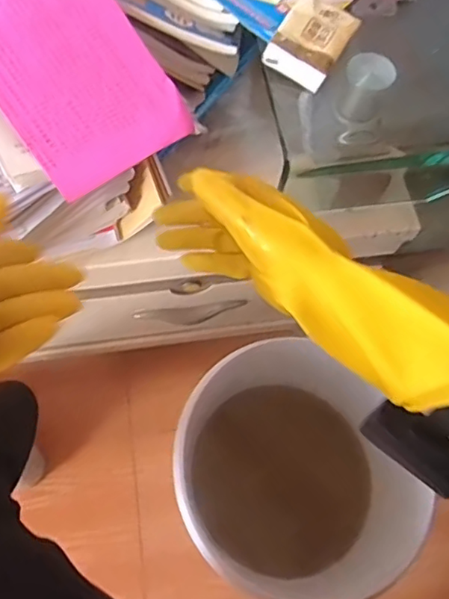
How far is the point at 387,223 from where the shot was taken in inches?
22.84

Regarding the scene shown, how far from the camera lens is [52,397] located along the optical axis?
32.95 inches

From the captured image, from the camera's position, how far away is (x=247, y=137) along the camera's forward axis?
0.58 metres

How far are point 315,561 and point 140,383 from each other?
0.47m

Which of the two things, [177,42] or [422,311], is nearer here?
[422,311]

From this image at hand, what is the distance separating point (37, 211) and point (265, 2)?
0.28 meters

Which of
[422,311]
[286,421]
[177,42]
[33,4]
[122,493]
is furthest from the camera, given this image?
[286,421]

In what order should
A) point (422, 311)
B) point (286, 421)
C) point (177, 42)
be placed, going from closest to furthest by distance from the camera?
point (422, 311), point (177, 42), point (286, 421)

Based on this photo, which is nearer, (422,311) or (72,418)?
(422,311)

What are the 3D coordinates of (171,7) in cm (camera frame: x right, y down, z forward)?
(-4.9, -26.9, 49.2)

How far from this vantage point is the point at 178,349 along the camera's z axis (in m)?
0.86

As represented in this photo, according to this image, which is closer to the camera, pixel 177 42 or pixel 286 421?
pixel 177 42

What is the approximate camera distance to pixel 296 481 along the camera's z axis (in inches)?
41.63

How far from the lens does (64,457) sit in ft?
2.69

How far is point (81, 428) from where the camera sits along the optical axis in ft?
2.75

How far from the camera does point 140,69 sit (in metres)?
0.45

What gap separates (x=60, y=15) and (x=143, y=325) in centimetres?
39.3

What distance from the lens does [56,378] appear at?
843mm

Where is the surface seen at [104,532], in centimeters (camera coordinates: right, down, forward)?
(-16.6, 31.1, 79.9)

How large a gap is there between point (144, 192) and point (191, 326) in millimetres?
249

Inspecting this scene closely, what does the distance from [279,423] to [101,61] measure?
2.501 feet

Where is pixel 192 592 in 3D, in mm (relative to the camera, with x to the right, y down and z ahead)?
(-46, 376, 785)

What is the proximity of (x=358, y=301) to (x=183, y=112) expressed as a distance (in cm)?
21.2
